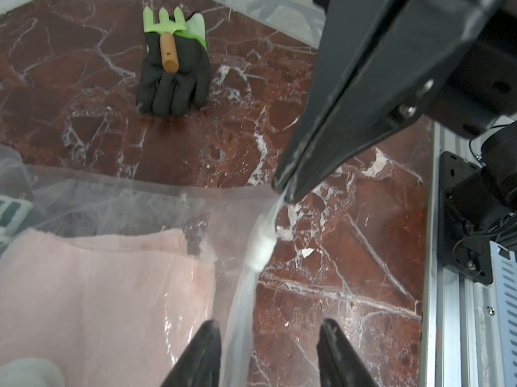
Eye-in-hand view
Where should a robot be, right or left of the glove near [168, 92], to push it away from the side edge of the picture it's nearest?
left
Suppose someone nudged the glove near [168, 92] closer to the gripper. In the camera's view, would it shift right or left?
right
